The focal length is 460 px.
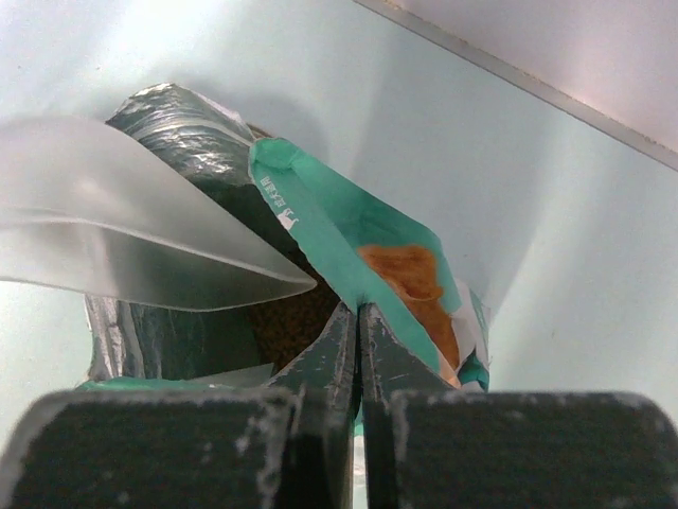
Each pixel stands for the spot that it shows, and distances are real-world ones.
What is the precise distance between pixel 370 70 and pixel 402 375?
1.694 feet

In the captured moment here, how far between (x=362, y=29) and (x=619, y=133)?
1.112 ft

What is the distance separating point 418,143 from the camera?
52.9 cm

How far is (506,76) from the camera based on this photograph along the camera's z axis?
0.548 m

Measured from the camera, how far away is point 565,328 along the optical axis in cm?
50.1

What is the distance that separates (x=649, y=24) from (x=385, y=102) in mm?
272

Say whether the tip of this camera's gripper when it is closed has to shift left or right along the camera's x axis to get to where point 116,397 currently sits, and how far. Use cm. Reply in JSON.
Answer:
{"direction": "left", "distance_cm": 2.3}

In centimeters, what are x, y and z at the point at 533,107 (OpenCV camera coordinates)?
(23.5, -17.8, 53.9)

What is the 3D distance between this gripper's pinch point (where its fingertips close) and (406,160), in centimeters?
40.3

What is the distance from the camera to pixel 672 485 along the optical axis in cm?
2.9

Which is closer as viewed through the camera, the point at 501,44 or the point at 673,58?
the point at 673,58

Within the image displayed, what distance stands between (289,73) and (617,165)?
406mm

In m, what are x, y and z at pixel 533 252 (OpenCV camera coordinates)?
(0.223, -0.002, 0.513)

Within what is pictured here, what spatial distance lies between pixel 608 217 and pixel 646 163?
8.8 cm

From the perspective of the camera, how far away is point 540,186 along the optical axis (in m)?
0.525

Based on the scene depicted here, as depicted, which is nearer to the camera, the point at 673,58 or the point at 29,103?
the point at 673,58

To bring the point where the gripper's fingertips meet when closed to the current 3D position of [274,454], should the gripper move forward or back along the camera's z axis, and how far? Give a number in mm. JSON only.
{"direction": "back", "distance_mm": 115}

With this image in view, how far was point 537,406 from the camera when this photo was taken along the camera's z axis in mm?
33

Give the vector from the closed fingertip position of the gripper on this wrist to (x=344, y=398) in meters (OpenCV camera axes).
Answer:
(-0.005, 0.006, -0.072)

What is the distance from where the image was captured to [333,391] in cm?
7.8

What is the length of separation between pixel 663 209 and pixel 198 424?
0.636m

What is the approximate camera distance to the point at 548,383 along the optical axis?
0.492 meters

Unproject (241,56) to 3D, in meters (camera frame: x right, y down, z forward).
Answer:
(-0.115, -0.232, 0.539)

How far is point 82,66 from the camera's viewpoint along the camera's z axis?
1.748 feet
